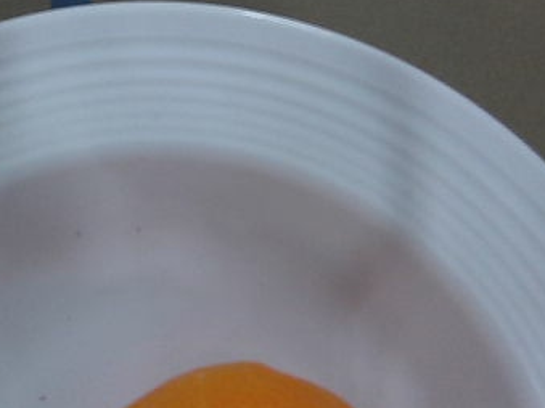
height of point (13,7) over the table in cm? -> about 0.0 cm
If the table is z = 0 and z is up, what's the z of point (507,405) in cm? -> about 2.8 cm
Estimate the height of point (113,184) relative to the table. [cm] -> about 1.9 cm
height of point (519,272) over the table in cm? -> about 3.2 cm
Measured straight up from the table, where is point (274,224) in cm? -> about 1.8 cm
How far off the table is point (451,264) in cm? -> about 2.9 cm
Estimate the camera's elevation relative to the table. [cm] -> about 18.2 cm
